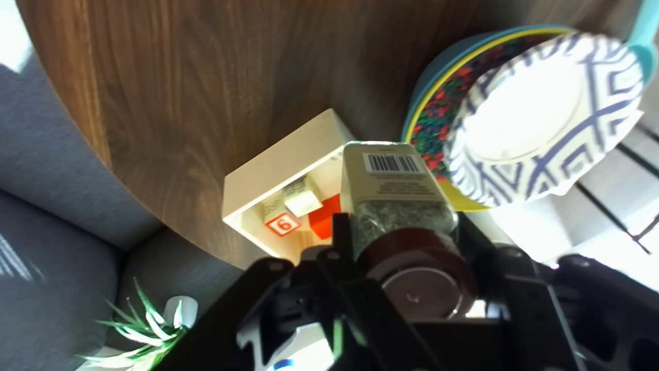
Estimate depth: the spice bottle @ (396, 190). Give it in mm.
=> The spice bottle @ (396, 190) sits about 158 mm away.
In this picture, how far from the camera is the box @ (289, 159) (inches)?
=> Estimated at 13.4 in.
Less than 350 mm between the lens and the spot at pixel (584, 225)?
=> No.
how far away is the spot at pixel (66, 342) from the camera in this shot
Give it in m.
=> I'd say 1.024 m.
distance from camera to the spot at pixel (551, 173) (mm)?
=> About 337 mm from the camera.
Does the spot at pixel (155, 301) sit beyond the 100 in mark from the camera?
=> No.
